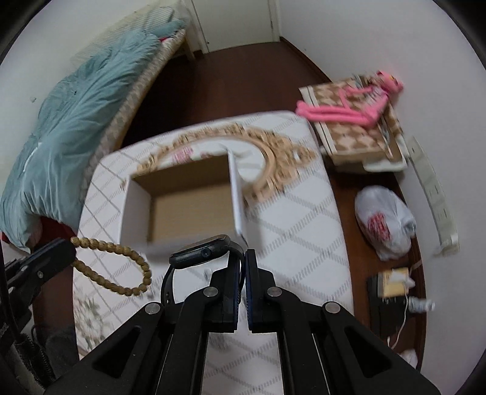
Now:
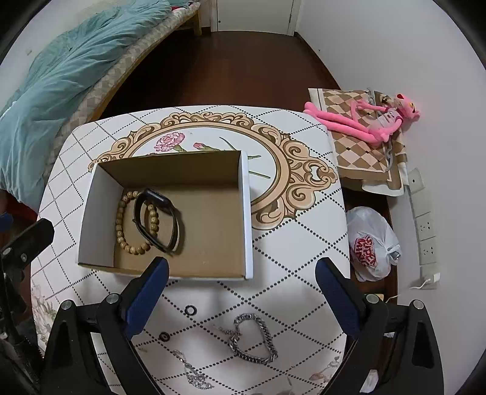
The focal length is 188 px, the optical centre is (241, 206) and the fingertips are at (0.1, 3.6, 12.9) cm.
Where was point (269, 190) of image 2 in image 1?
[260, 176]
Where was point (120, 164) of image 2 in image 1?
[148, 177]
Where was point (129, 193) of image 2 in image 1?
[156, 199]
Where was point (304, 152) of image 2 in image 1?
[286, 142]
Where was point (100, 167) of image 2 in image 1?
[133, 181]
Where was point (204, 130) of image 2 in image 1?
[207, 143]
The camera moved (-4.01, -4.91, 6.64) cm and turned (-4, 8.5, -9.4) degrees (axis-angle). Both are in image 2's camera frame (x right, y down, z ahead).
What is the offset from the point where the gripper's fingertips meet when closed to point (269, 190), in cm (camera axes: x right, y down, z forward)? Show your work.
Same point in image 1: (260, 176)
Lens distortion: small
Corrected for the turn = (260, 176) rotated by (4, -8.5, 9.4) degrees = (238, 164)
Parallax in x = 238 − 269 = -31 px
Pixels from centre = 238 − 241 = -3 px
Depth = (focal length × move right − pixels from centre × move ahead) ÷ parallax = (188 × (-4.01) − (-3) × 6.64) ÷ (-31) = (-753.88 − (-19.92)) ÷ (-31) = -733.96 ÷ (-31) = 23.7 cm
Right of the camera = (x − centre x) × depth ÷ focal length = (269 − 241) × 23.7 ÷ 188 = 3.5 cm
Down from the camera = (y − centre y) × depth ÷ focal length = (190 − 206) × 23.7 ÷ 188 = -2.0 cm
Offset = (right, down, depth) − fingertips = (3.5, -2.0, 23.7) − (0.1, 3.6, 12.9) = (3.4, -5.6, 10.8) cm
Would the fingertips close on that exact spot? no
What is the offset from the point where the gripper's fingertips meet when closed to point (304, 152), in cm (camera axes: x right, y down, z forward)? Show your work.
Same point in image 1: (286, 142)
Lens distortion: small
Corrected for the turn = (286, 142) rotated by (4, -8.5, 9.4) degrees = (269, 135)
Parallax in x = 269 − 304 = -35 px
Pixels from centre = 269 − 241 = 28 px
Depth = (focal length × move right − pixels from centre × move ahead) ÷ parallax = (188 × (-4.01) − 28 × 6.64) ÷ (-35) = (-753.88 − 185.92) ÷ (-35) = -939.8 ÷ (-35) = 26.9 cm
Right of the camera ≈ 9.7 cm
Down from the camera ≈ -8.4 cm
Offset = (right, down, depth) − fingertips = (9.7, -8.4, 26.9) − (0.1, 3.6, 12.9) = (9.6, -12.0, 14.0) cm
Would the fingertips close on that exact spot? no
